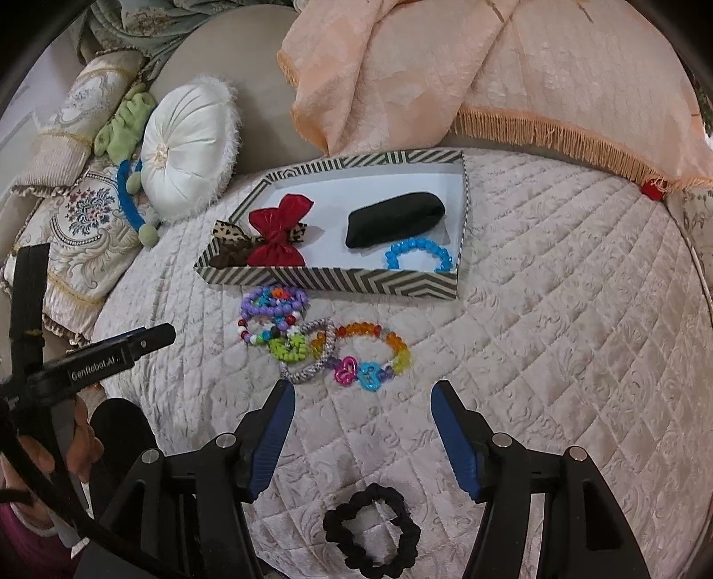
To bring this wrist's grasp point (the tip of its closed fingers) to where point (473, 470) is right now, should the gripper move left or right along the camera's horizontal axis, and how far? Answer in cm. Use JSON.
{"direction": "right", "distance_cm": 3.2}

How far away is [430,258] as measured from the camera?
0.256m

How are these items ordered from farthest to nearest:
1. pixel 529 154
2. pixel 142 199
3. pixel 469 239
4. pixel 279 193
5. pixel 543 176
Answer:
pixel 142 199 → pixel 279 193 → pixel 529 154 → pixel 543 176 → pixel 469 239

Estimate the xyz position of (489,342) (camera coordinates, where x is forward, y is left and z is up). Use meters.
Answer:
(0.195, -0.101, -0.020)

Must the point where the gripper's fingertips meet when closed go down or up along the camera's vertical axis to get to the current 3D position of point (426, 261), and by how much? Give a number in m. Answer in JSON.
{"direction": "up", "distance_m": 0.089}

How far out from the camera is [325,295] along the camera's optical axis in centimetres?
27.0

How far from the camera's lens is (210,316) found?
308mm

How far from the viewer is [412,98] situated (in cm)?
32.7

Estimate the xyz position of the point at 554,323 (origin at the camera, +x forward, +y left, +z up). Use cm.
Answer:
(18.4, -16.0, -0.6)

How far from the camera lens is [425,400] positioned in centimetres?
18.4

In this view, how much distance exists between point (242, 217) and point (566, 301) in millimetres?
438

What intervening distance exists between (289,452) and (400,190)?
1.070 feet

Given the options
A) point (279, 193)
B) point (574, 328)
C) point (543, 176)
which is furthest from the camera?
point (279, 193)

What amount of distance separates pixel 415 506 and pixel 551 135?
49.9cm

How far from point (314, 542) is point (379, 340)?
16.7 cm

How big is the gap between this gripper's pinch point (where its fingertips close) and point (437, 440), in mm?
77

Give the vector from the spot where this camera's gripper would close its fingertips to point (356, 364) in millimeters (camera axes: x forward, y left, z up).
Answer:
(83, 3, -1)

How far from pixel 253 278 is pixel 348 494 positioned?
9.32 inches

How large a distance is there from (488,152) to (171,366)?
552mm

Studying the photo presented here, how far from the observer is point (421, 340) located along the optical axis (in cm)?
21.3

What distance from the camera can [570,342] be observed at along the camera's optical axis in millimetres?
170

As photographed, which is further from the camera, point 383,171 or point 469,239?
point 383,171

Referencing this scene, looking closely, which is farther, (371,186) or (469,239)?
(371,186)

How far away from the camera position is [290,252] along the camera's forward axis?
292 mm

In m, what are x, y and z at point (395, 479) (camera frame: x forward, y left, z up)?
(0.156, -0.024, -0.106)

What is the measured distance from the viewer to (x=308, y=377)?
0.215 metres

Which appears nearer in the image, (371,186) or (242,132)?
(371,186)
